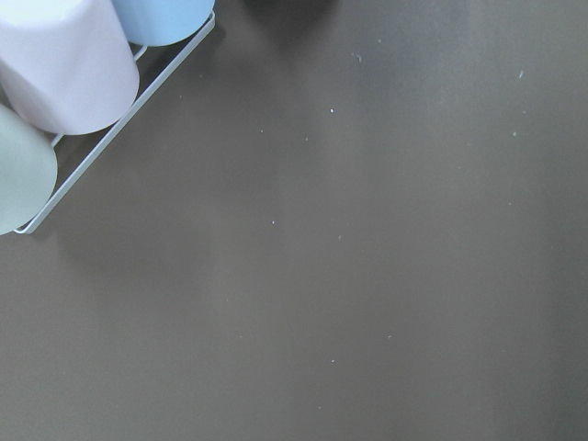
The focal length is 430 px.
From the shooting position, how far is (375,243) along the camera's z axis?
376mm

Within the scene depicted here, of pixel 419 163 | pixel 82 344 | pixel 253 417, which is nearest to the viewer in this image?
pixel 82 344

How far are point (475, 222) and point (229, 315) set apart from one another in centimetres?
23.8

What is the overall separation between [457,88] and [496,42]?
6.4 centimetres

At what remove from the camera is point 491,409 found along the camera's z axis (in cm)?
39.1

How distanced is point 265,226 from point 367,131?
125mm

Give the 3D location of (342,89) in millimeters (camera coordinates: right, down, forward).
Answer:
(42, -118, 377)

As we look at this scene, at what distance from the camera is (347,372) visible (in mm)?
366

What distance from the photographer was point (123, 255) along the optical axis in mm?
335

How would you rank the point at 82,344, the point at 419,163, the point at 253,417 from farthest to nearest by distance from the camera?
the point at 419,163 → the point at 253,417 → the point at 82,344

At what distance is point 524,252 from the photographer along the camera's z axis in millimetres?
405

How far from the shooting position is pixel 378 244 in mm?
377

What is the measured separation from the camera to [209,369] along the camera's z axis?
34.4cm

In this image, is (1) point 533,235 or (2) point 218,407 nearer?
(2) point 218,407

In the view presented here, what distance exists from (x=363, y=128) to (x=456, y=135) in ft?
0.297

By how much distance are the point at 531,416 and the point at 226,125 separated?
1.264 ft

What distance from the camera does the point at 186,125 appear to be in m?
0.349

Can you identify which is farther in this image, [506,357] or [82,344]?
[506,357]

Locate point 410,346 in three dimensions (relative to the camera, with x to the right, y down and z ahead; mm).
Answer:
(102, 110, 378)

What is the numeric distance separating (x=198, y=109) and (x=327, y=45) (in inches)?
5.00

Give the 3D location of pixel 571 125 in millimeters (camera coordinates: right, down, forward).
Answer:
(275, -97, 422)

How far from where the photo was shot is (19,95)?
22.3 centimetres
